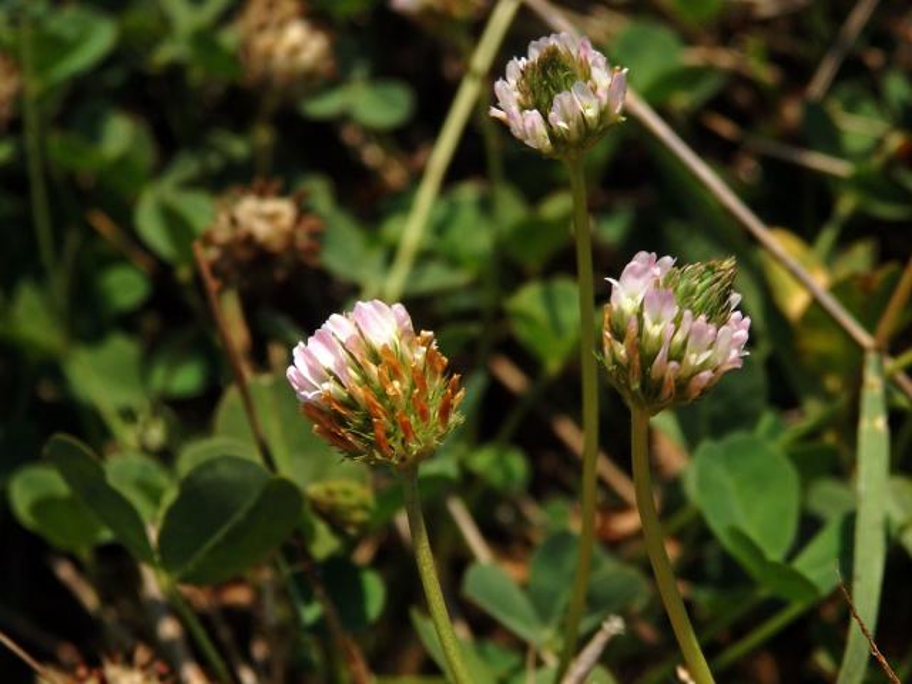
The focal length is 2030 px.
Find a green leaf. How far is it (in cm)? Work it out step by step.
Position in the image: (225, 520)
Edges: (161, 563), (287, 480)
Span in pixels = √((287 − 161)² + (563 − 480)²) = 151 px
True span ≈ 1.4 cm
Distance = focal length × true span / span in pixels = 2030 × 1.4 / 151 = 18.8 cm
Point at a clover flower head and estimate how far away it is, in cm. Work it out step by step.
Position in the image: (376, 385)
Edges: (314, 334), (442, 441)
Span in pixels = √((442 − 314)² + (441 − 334)²) = 167 px
True span ≈ 1.3 cm
Distance = focal length × true span / span in pixels = 2030 × 1.3 / 167 = 15.8 cm
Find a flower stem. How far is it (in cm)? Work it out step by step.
Position in the image: (586, 411)
Edges: (560, 676), (582, 163)
Span in pixels = √((582 − 560)² + (676 − 163)²) = 513 px
True span ≈ 4.3 cm
Distance = focal length × true span / span in pixels = 2030 × 4.3 / 513 = 17.0 cm
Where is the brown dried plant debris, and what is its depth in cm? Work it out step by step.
Position in the image: (261, 235)
Edges: (204, 248), (322, 223)
Span in pixels = √((322 − 204)² + (248 − 223)²) = 121 px
True span ≈ 1.3 cm
Distance = focal length × true span / span in pixels = 2030 × 1.3 / 121 = 21.8 cm
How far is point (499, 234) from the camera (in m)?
0.243
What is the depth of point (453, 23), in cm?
24.0
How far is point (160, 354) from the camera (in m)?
0.246
